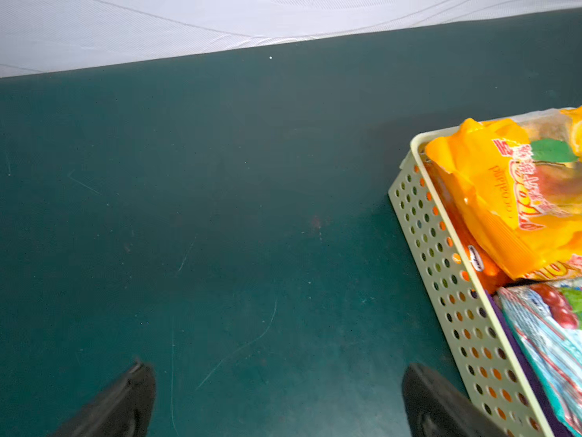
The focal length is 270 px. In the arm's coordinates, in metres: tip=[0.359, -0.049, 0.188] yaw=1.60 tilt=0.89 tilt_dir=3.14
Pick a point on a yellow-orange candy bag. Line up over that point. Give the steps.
Yellow-orange candy bag: at (557, 194)
Where the gripper would land: (272, 364)
Offset right in the picture: about 0.219 m
Offset up in the picture: about 0.114 m
Picture right, in the arm's axes = (cos(yaw), sin(yaw)) = (cos(1.60), sin(1.60)) = (-0.029, 1.000)
Picture up, in the arm's axes = (-sin(yaw), cos(yaw)) = (-1.000, -0.029)
Move = offset right * picture right + offset up * picture up = 0.219 * (-0.029, 1.000) + 0.114 * (-1.000, -0.029) = (-0.120, 0.216) m
New position = tip + move = (0.359, -0.049) + (-0.120, 0.216) = (0.239, 0.167) m
Distance to move = sqrt((-0.120)^2 + 0.216^2) = 0.247 m
Lined up already (within 0.02 m)? 0.247 >= 0.02, so no
